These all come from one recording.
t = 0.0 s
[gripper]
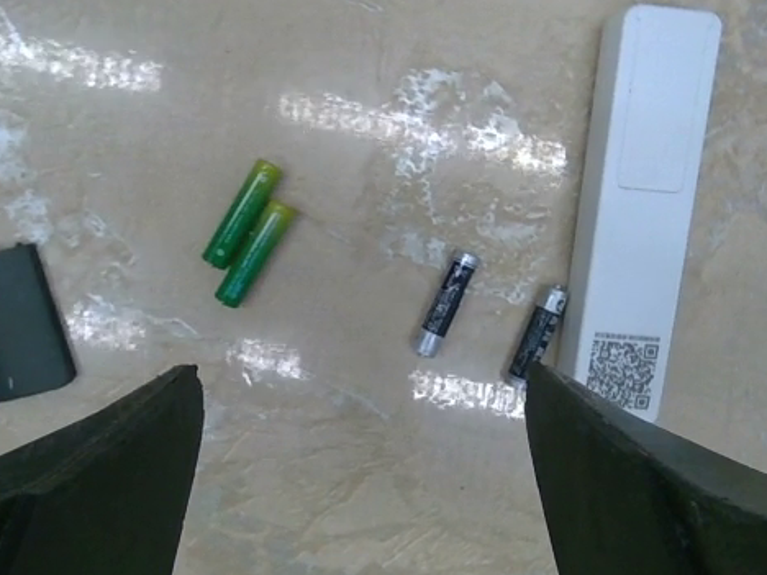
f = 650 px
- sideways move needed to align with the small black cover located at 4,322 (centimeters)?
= 13.5 left
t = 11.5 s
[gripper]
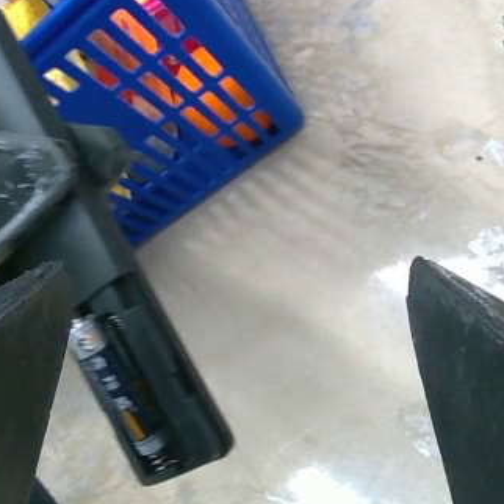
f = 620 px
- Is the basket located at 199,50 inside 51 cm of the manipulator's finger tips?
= Yes.
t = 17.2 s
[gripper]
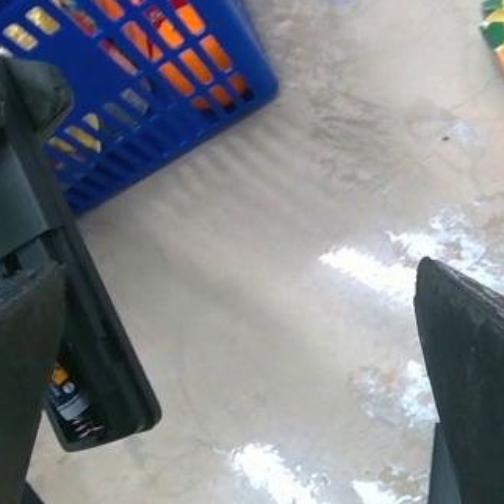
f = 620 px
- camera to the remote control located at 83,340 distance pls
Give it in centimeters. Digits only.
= 15.5
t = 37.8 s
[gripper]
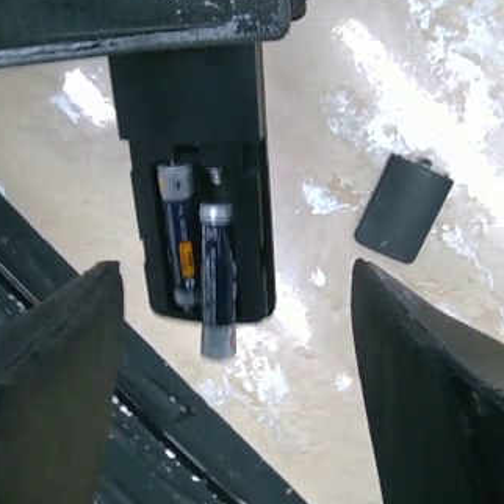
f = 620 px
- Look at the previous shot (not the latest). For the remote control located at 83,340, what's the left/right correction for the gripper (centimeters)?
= 3.8 left
